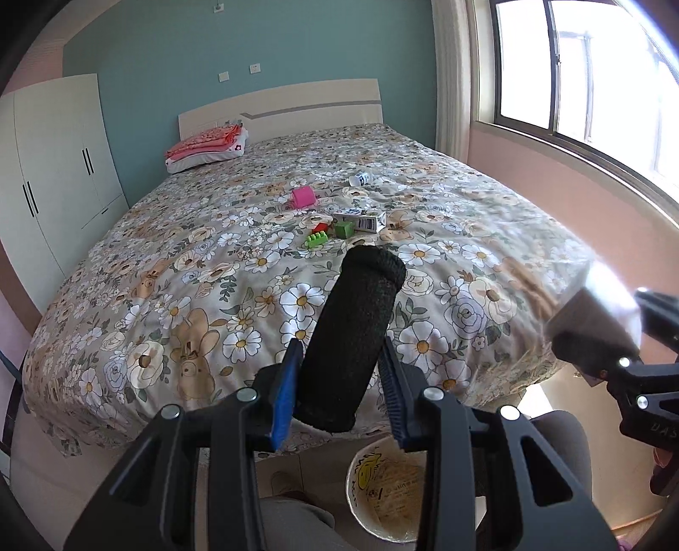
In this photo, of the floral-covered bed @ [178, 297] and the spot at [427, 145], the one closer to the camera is the floral-covered bed @ [178, 297].
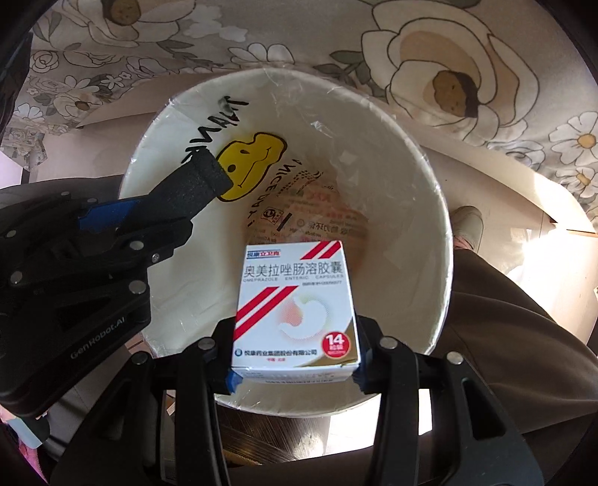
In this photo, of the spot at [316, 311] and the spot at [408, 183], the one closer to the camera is the spot at [316, 311].
